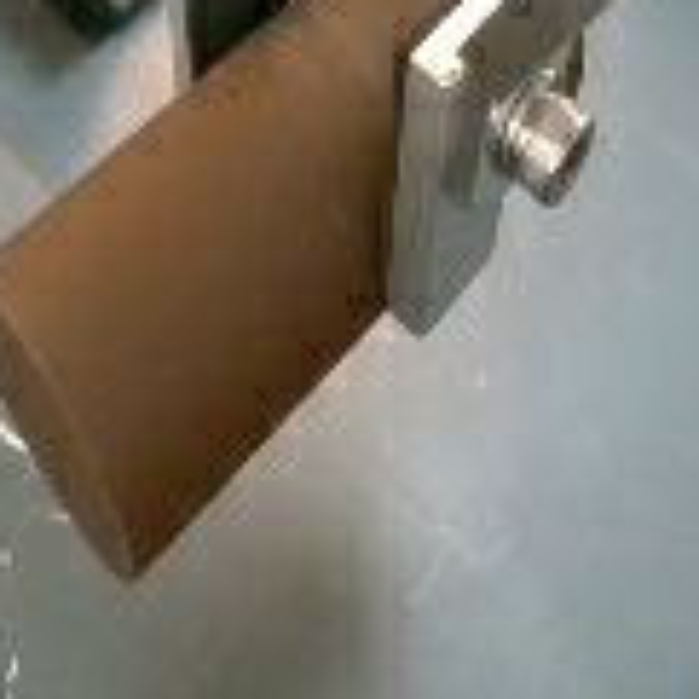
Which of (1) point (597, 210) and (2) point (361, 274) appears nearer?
(2) point (361, 274)

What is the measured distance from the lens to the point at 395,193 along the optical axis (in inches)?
4.83

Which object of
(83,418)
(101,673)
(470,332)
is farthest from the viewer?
(470,332)

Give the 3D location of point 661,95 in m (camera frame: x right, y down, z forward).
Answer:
(0.111, -0.068, 0.330)

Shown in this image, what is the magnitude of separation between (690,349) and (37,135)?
0.21 meters

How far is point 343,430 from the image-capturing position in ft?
0.84

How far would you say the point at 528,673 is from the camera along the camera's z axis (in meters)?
0.23

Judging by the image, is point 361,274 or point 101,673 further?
point 101,673

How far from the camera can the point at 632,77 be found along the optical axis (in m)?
0.33

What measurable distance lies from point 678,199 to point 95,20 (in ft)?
0.69

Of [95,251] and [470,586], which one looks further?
[470,586]

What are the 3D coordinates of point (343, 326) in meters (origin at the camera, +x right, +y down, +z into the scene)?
(-0.001, -0.003, 0.133)

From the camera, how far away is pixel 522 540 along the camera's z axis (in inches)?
9.73

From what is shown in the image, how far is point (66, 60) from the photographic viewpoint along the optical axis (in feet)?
1.02

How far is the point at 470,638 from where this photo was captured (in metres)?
0.23

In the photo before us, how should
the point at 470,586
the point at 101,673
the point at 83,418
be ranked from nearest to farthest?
the point at 83,418 < the point at 101,673 < the point at 470,586

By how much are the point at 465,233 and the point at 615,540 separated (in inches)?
5.66

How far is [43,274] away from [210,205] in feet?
0.07

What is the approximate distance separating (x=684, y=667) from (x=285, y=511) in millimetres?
107

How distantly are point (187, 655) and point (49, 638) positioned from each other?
3.5 centimetres

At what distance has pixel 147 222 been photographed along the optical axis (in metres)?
0.12

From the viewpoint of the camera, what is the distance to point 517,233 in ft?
0.97

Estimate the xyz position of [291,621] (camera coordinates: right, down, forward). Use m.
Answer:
(-0.015, 0.052, 0.231)
